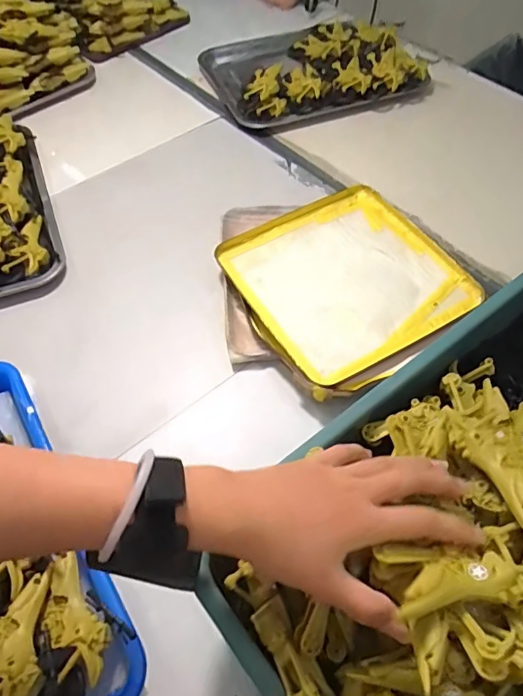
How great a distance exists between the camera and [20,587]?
378 mm

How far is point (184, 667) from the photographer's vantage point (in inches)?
15.98

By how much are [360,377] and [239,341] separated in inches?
5.47

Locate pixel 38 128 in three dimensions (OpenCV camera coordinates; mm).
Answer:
(-365, -359, 839)

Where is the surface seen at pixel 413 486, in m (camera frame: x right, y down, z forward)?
(0.098, 0.089, 0.330)

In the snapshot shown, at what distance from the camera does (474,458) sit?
371 millimetres

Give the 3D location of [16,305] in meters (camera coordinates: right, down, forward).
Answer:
(-0.296, -0.052, 0.618)

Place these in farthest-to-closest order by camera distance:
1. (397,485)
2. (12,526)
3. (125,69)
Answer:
(125,69), (397,485), (12,526)

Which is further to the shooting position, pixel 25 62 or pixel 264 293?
pixel 25 62

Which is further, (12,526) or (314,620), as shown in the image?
(314,620)

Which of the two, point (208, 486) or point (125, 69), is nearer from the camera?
point (208, 486)

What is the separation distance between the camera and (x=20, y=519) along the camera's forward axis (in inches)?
10.19

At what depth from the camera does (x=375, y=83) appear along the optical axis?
0.813m

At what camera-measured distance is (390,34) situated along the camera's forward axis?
2.901ft

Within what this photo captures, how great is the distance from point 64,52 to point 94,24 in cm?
8.7

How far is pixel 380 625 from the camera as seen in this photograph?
29.9cm

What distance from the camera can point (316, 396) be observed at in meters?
0.511

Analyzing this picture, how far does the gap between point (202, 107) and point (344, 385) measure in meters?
0.625

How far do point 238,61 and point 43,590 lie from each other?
34.76 inches

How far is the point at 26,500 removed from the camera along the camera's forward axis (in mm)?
261

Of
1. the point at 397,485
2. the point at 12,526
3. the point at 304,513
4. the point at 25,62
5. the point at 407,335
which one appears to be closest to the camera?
the point at 12,526

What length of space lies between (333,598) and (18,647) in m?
0.220

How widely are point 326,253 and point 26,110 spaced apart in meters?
0.552
